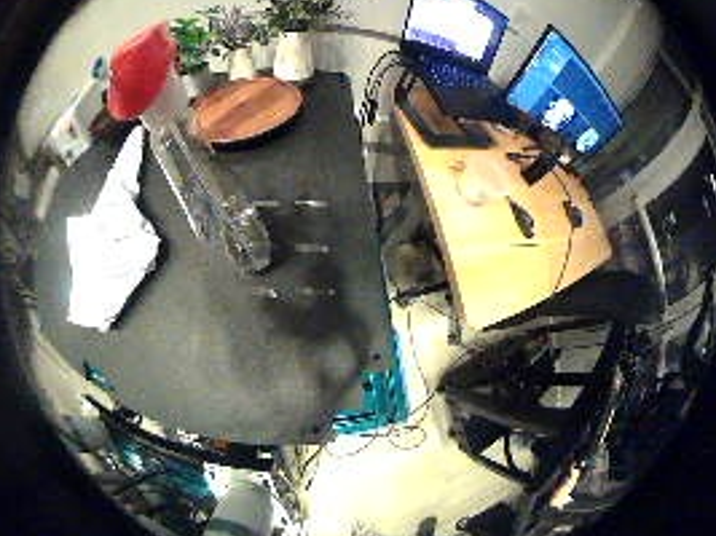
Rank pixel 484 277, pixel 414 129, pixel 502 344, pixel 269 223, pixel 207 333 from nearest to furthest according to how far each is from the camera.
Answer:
pixel 207 333, pixel 269 223, pixel 484 277, pixel 414 129, pixel 502 344

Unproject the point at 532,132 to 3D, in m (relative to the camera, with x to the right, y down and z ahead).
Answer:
(1.033, -0.747, 0.744)

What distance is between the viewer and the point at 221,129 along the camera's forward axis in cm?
27.7

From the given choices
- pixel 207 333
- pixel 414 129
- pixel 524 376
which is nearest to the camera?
pixel 207 333

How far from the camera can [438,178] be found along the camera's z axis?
41.3 cm

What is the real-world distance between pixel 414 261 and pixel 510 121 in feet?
3.103

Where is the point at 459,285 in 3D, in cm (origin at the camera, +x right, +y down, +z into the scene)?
(18.7, 3.7, 34.9)

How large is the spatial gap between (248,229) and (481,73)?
31.95 inches

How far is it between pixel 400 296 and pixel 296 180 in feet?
2.944

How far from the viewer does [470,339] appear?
122.0 centimetres

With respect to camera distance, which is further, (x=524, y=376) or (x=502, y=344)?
(x=502, y=344)

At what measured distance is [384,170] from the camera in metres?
1.020

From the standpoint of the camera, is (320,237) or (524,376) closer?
(320,237)

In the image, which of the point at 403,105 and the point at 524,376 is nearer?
the point at 403,105

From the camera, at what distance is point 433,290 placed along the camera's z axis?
3.449ft

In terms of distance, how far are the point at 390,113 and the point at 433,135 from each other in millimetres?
363

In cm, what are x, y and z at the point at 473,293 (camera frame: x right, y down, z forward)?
(21.9, 5.5, 35.4)

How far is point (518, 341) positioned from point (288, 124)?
67.82 inches

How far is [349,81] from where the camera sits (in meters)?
0.455

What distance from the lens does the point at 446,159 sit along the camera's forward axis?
44.0 centimetres

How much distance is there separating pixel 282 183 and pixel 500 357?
1.451 m

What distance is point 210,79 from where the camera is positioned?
29.5 centimetres

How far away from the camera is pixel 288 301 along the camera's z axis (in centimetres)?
27.2
